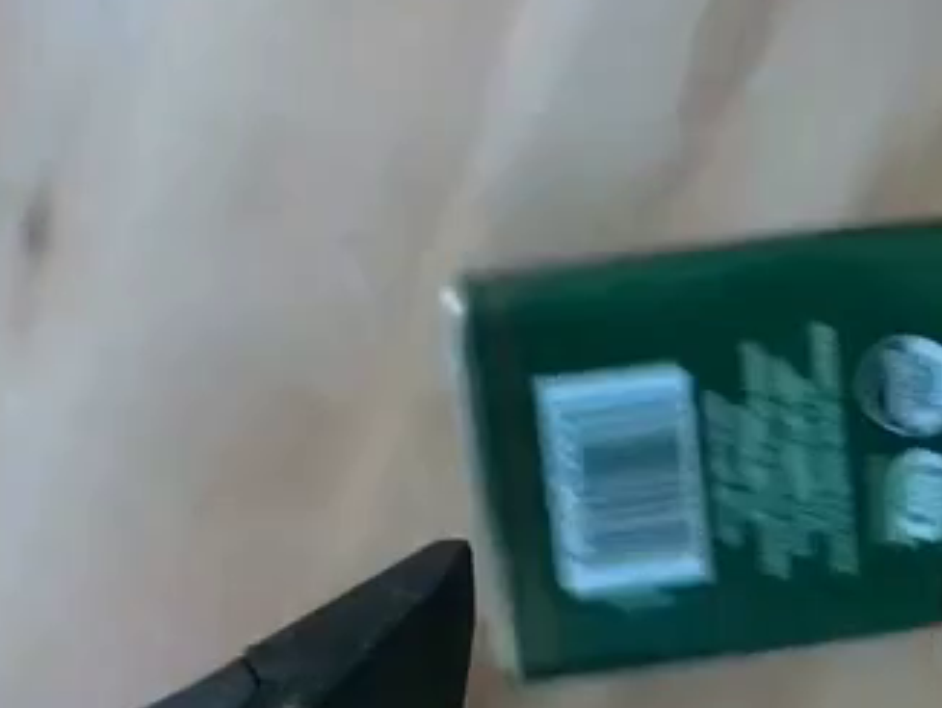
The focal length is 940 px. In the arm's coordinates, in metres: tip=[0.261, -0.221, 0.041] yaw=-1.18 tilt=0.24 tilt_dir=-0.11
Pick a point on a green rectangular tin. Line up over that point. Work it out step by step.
Green rectangular tin: pixel (758, 437)
Where the gripper would land: (674, 532)
Offset right in the picture ≈ 0.012 m
Offset up in the picture ≈ 0.013 m
Picture right, in the arm's axes = (cos(yaw), sin(yaw)) = (cos(-1.18), sin(-1.18)) = (0.381, -0.925)
Picture up, in the arm's axes = (-sin(yaw), cos(yaw)) = (0.925, 0.381)
Move = offset right * picture right + offset up * picture up = 0.012 * (0.381, -0.925) + 0.013 * (0.925, 0.381) = (0.017, -0.006) m
New position = tip + move = (0.261, -0.221) + (0.017, -0.006) = (0.278, -0.227) m
Length of the move = sqrt(0.017^2 + (-0.006)^2) = 0.018 m
Lined up before moving (within 0.02 m)? 0.018 < 0.02, so yes
